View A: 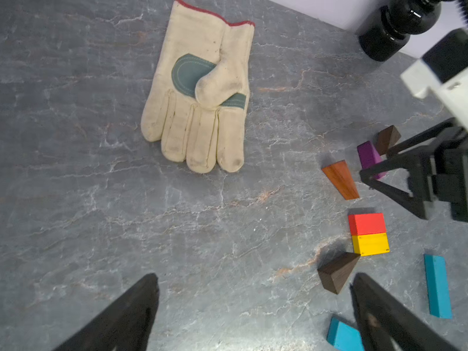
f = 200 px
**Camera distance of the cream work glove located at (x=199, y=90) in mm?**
266 millimeters

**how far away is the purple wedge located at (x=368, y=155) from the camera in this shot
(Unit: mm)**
323 millimeters

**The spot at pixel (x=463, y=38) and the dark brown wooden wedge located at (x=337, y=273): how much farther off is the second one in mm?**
115 millimeters

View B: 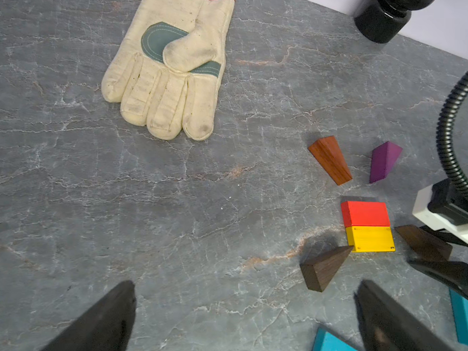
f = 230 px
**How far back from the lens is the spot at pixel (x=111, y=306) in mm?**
83 millimeters

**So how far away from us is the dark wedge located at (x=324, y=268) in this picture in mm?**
243 millimeters

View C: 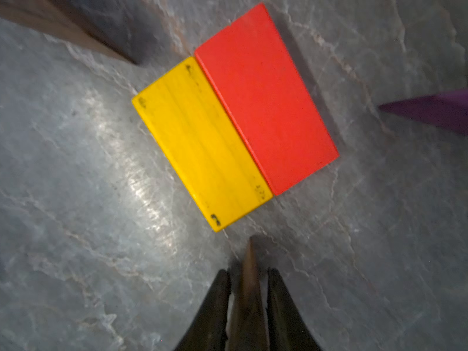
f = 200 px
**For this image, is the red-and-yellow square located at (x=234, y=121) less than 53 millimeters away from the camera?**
no

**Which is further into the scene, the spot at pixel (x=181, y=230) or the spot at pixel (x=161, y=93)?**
the spot at pixel (x=181, y=230)

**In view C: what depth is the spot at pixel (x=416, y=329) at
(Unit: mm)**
102 millimeters

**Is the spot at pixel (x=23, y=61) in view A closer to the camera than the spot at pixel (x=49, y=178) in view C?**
no

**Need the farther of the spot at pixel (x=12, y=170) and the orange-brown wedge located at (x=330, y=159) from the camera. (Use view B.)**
the orange-brown wedge located at (x=330, y=159)

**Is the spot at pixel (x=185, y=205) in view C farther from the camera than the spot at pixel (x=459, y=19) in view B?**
no

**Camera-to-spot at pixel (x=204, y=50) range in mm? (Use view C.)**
70 millimeters

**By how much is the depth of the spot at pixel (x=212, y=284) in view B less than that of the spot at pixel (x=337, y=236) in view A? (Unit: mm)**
55 millimeters

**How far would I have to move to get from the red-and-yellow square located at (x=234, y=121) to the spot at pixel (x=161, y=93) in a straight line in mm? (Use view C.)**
28 millimeters

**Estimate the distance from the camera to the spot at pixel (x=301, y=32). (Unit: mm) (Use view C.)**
81 millimeters

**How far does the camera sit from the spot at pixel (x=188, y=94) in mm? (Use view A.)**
284 millimeters

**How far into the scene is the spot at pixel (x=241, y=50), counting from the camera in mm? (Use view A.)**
311 millimeters

